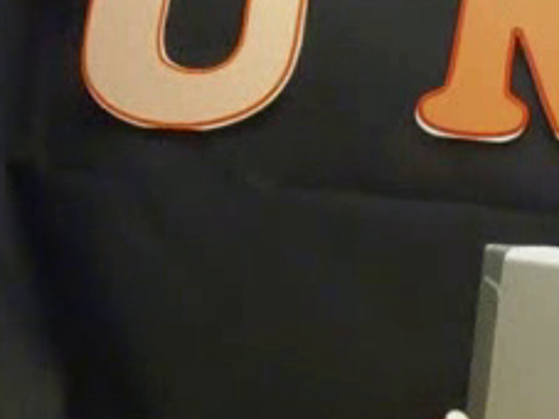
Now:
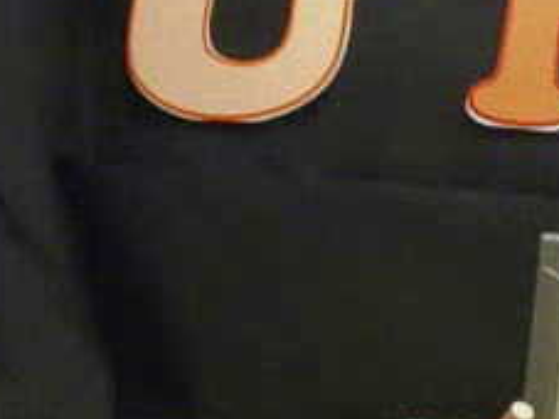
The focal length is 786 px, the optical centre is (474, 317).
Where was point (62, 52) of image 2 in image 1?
[19, 58]
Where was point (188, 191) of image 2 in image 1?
[139, 198]
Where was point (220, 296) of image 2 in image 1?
[169, 304]
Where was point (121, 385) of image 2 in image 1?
[72, 392]
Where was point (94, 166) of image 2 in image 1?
[47, 172]
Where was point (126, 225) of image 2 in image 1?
[77, 231]
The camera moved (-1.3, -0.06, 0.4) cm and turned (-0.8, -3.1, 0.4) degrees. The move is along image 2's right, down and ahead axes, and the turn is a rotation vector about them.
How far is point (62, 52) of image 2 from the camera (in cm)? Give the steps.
Match in image 1: (19, 58)
Lens distortion: too large to triangulate
Depth by eye ≈ 82.5 cm
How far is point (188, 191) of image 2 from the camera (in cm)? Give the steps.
Match in image 1: (139, 198)
Lens distortion: too large to triangulate
Depth by eye ≈ 83.7 cm
